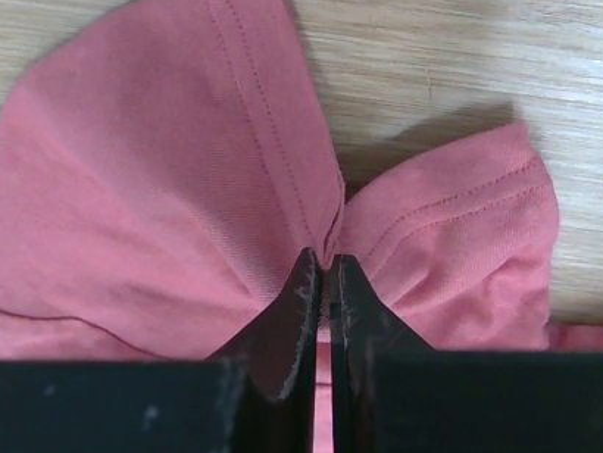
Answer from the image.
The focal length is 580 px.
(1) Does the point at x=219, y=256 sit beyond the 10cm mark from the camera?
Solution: Yes
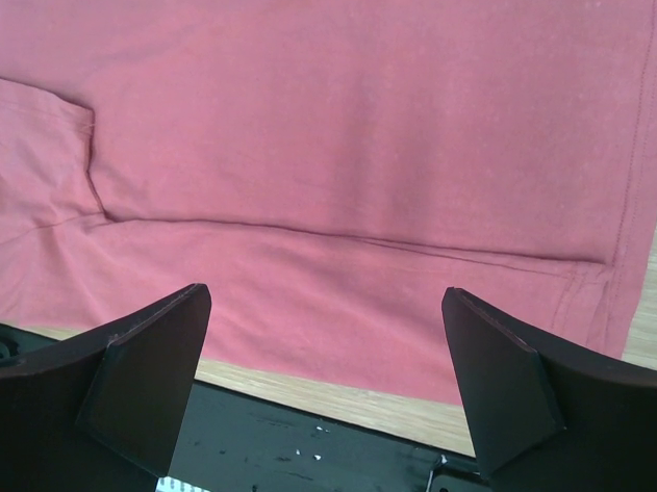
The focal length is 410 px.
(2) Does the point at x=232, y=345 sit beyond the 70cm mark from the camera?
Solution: No
